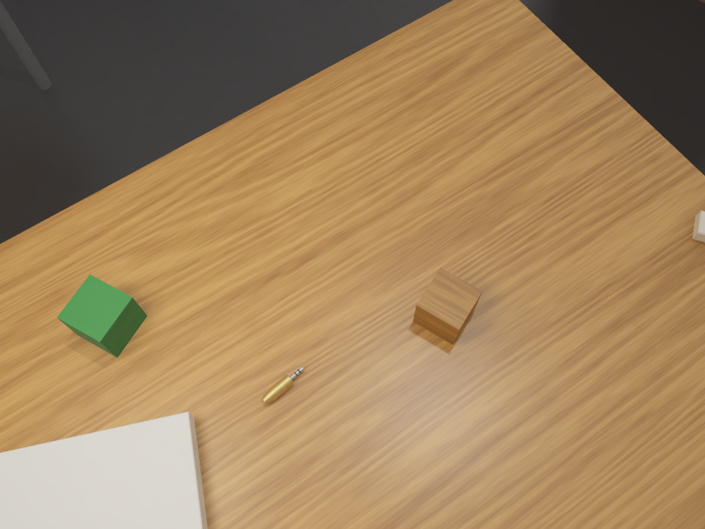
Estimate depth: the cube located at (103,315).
About 52.9 cm

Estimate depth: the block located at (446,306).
About 53.4 cm

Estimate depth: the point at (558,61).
About 68.3 cm

